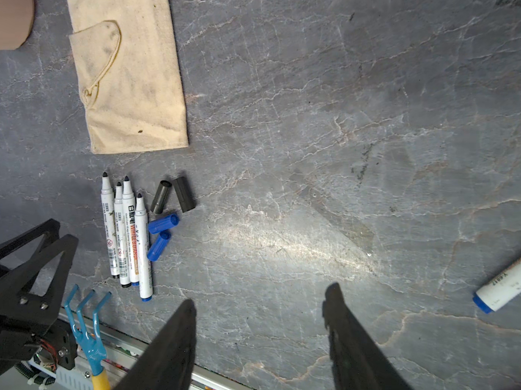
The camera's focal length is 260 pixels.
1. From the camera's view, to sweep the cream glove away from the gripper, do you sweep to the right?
no
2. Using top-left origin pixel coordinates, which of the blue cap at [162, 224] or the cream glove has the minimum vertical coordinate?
the cream glove
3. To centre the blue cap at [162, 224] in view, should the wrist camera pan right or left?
left
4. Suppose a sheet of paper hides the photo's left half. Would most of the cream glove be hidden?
yes
